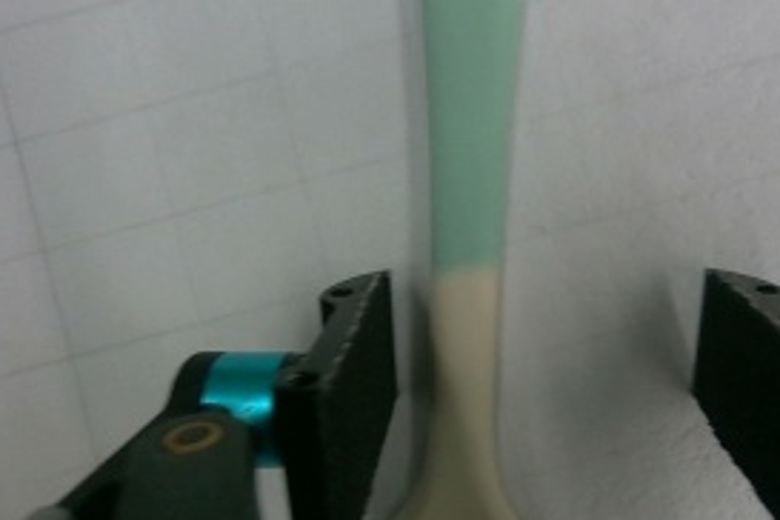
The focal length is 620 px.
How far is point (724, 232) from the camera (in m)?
0.104
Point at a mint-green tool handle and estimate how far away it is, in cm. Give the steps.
Position in the image: (464, 24)
Opposite edges: (430, 111), (512, 111)
Size in pixels = 512 - 430 = 82 px
True size ~ 1.4 cm
Depth = focal length * true size / size in pixels = 620 * 1.4 / 82 = 10.6 cm
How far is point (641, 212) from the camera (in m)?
0.105
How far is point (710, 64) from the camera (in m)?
0.104
